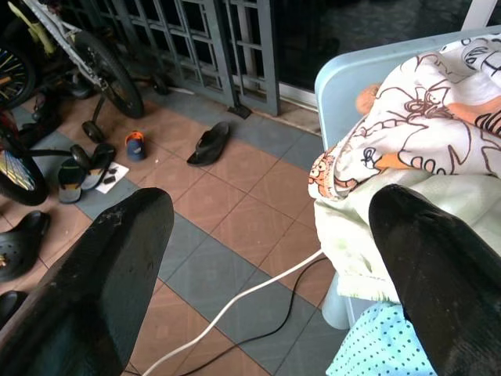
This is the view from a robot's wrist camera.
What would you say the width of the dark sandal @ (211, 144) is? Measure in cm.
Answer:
The dark sandal @ (211, 144) has a width of 9.4 centimeters.
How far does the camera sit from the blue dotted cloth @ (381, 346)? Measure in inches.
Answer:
Relative to the camera, the blue dotted cloth @ (381, 346) sits at a depth of 8.8 inches.
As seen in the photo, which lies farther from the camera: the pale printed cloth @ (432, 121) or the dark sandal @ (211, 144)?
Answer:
Of the pale printed cloth @ (432, 121) and the dark sandal @ (211, 144), the more remote from the camera is the dark sandal.
